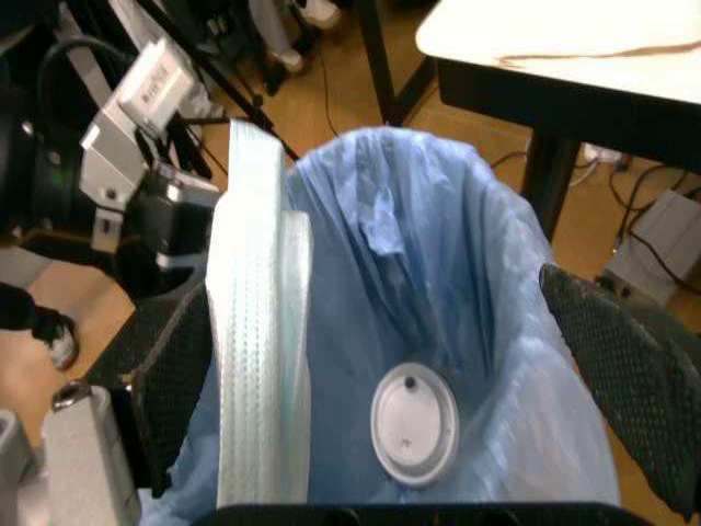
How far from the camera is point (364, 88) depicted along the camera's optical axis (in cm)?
171.7

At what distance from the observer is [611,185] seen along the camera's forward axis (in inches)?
40.85

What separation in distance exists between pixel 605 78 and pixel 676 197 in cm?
97.6

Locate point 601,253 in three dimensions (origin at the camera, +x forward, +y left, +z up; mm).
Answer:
(949, -686, 22)

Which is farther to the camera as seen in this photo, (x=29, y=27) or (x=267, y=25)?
(x=267, y=25)

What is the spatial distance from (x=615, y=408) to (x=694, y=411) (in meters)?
0.02

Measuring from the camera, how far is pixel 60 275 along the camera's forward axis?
180.2cm

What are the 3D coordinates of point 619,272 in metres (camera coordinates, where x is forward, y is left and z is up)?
(0.870, -0.673, -0.014)

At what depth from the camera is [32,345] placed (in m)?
1.61

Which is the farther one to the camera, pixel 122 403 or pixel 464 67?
pixel 464 67

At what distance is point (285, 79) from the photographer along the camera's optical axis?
201.1 cm

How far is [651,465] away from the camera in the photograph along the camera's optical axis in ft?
0.25

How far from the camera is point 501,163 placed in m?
1.19

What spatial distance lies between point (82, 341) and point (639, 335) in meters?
1.90

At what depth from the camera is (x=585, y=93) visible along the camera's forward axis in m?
0.23

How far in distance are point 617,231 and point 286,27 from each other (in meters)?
1.61

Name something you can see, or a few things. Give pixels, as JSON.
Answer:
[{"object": "white tissue", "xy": [259, 329]}]

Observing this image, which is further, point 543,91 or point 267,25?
point 267,25
